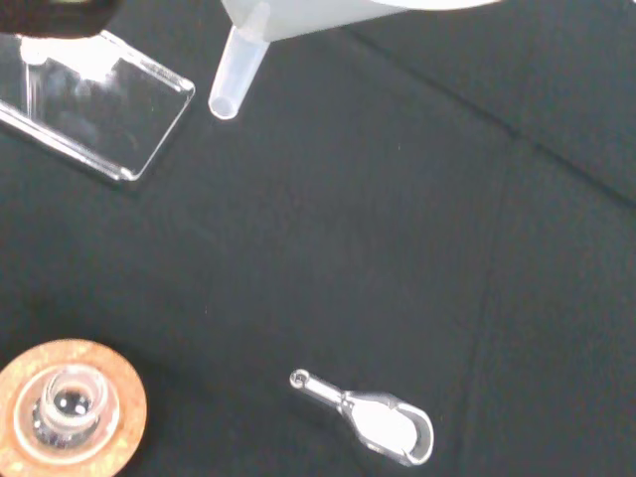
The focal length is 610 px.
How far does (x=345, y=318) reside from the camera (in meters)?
0.434

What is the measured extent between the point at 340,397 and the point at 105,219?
0.190 m

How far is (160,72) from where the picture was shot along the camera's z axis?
44.9cm

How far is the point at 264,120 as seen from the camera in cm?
47.3

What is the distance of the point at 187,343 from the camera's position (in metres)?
0.381

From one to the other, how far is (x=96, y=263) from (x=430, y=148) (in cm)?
30.0

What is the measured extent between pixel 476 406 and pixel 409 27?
0.356 metres

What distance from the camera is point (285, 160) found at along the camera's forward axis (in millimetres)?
466

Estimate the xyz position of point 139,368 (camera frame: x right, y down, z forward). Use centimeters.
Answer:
(-10.8, 7.7, 36.3)

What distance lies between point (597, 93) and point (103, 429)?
23.96 inches

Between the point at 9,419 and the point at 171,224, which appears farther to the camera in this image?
the point at 171,224

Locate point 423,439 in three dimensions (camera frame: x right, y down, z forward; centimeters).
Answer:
(6.9, 13.4, 40.9)

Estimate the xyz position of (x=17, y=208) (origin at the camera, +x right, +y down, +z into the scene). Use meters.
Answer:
(-0.183, -0.019, 0.370)

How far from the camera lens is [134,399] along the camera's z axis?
32.7 centimetres

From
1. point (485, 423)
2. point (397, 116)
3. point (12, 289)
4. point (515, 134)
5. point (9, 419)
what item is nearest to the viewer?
point (9, 419)

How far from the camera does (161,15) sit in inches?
18.49

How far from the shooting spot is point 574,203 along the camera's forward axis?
1.929ft

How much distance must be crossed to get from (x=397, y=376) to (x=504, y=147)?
0.262 m

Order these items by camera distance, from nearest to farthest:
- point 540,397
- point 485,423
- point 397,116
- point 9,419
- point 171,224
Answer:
point 9,419
point 171,224
point 485,423
point 540,397
point 397,116

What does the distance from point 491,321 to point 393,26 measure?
0.291 meters

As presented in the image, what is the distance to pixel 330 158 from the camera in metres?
0.485

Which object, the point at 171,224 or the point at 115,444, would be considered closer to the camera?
the point at 115,444

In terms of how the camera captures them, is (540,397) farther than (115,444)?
Yes
